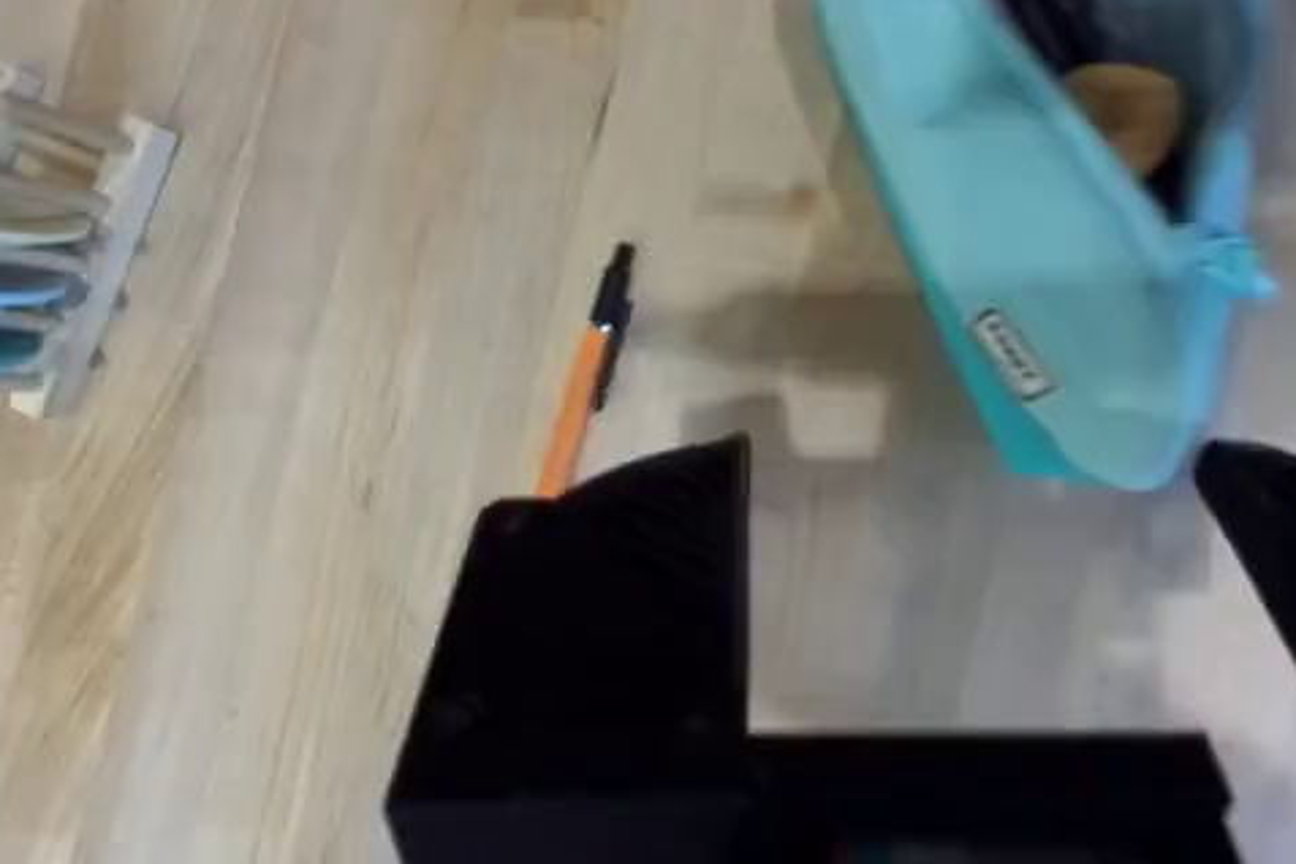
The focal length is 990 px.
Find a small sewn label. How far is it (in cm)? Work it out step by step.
Location: (1017, 362)
Opposite edges: (982, 316), (1039, 395)
Size in the image = sqrt((1039 - 982)**2 + (395 - 316)**2) = 97 px
Physical size ~ 3.2 cm
Depth = focal length * physical size / size in the image = 990 * 3.2 / 97 = 32.7 cm
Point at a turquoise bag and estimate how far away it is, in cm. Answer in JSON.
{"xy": [1082, 292], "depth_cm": 29.1}
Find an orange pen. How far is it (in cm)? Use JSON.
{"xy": [607, 324], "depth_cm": 37.2}
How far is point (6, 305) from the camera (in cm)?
35.4
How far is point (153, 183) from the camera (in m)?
0.400
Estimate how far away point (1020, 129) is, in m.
0.290
